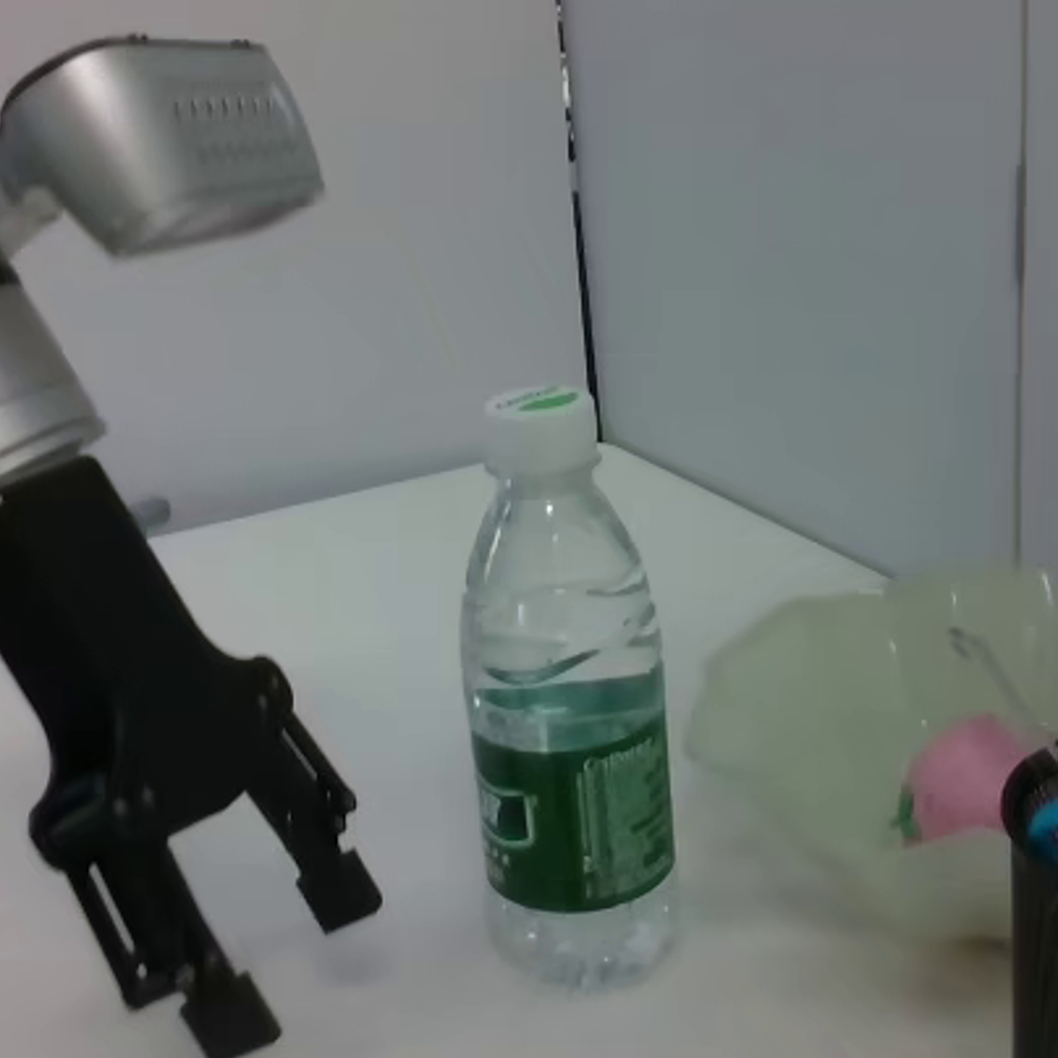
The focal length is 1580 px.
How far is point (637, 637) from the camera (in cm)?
45.3
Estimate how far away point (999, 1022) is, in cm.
45.2
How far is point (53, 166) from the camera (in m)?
0.372
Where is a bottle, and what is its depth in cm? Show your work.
Position in the image: (561, 669)
Endpoints: (536, 388), (592, 985)
Size in pixels = sqrt((592 - 536)**2 + (985 - 388)**2) = 600 px
Physical size ~ 18.1 cm
Distance from the camera = focal length * physical size / size in pixels = 1580 * 18.1 / 600 = 47.7 cm
